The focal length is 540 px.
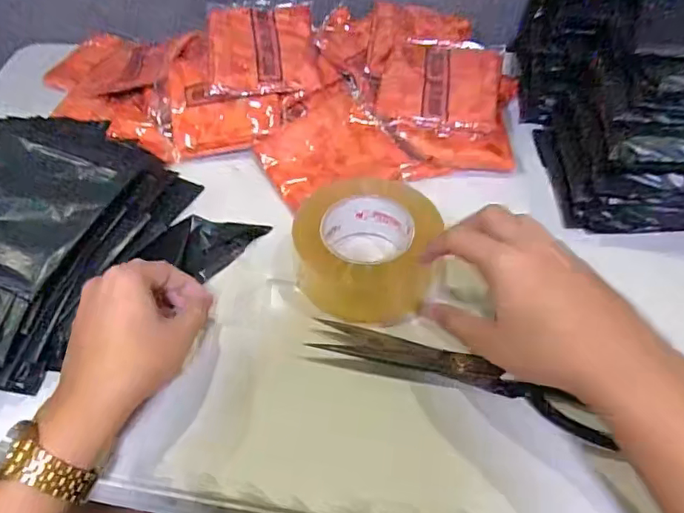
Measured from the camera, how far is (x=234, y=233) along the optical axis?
1.719 ft

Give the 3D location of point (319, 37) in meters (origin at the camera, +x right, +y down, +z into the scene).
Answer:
(-0.028, -0.250, 0.631)

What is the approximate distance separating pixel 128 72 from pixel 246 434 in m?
0.46

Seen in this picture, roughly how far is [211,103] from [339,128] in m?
0.14

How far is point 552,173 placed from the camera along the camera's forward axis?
577 millimetres

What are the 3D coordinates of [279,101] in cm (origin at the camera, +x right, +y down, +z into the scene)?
(-7.1, -17.0, 59.9)

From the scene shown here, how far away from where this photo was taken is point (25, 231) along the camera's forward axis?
41.7 cm

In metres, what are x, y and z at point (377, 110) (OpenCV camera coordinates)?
(0.035, -0.156, 0.597)

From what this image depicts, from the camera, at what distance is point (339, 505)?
0.36 m

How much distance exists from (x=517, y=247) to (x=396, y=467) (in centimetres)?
16.9

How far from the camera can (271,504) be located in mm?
354

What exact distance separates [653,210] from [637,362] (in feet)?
0.82

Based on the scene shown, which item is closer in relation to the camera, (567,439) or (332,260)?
(567,439)

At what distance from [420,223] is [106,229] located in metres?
0.27

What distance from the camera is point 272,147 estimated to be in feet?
1.92

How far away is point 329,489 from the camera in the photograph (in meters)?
0.37

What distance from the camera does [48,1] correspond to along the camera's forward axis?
0.96m

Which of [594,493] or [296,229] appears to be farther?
[296,229]

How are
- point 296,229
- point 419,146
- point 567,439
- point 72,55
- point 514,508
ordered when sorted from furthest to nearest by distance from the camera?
point 72,55 → point 419,146 → point 296,229 → point 567,439 → point 514,508

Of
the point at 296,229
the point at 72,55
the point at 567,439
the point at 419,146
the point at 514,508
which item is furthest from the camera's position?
the point at 72,55

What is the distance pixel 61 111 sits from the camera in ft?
2.09

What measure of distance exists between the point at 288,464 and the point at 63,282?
0.749 ft

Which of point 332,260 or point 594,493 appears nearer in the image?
point 594,493
